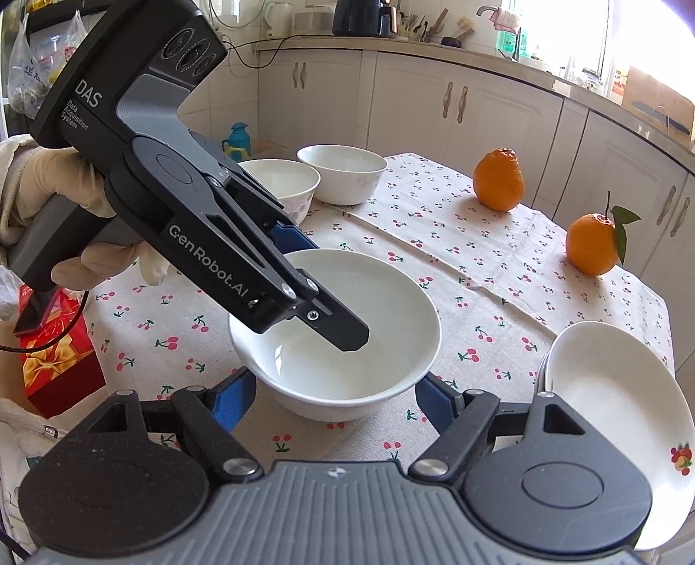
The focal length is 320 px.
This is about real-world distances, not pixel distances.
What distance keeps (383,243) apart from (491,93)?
36.57 inches

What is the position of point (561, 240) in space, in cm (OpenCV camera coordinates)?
(34.1, -8.9, 40.0)

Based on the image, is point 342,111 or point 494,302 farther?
point 342,111

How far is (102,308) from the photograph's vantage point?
221 millimetres

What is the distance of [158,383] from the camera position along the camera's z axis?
18.2cm

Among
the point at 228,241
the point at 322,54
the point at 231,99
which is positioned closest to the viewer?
the point at 228,241

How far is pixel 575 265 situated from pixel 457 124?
2.865 ft

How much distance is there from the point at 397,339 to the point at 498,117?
3.494 feet

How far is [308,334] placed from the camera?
183 millimetres

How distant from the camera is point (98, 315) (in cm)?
21.6

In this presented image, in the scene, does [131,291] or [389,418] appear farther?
[131,291]

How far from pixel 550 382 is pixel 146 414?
0.199 m

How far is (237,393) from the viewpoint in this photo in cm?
11.2

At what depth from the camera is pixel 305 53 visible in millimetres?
1253

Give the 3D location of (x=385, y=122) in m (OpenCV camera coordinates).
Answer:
(0.199, -0.727, 1.191)

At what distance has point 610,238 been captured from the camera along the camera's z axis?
28.8 centimetres

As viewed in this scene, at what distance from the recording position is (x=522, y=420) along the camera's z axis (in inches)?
3.16

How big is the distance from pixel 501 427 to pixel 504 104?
3.670ft

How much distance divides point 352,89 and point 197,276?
1436mm

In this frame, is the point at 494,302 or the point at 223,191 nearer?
the point at 223,191

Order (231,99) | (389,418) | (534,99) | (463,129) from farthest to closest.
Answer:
(231,99), (463,129), (534,99), (389,418)

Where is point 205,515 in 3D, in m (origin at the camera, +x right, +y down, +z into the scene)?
(-0.022, 0.037, 0.042)

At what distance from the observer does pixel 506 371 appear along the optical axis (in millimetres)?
217
